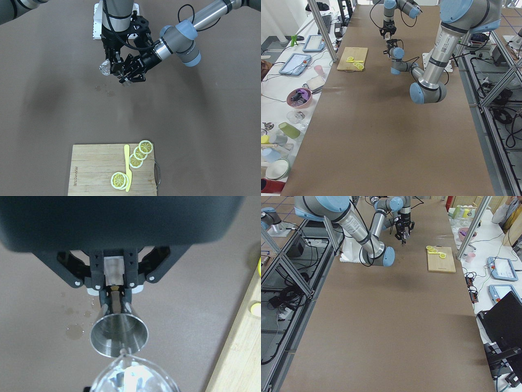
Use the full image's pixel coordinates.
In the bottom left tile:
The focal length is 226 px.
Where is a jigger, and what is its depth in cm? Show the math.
Location: (119, 334)
Edge pixels: (94, 323), (144, 323)
Size in the image = 144 - 94 = 50 px
Actual size: about 4.4 cm
Depth = focal length * actual size / size in the image = 226 * 4.4 / 50 = 19.9 cm
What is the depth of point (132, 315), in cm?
18.5
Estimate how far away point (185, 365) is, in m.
0.415
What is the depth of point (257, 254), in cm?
38.7
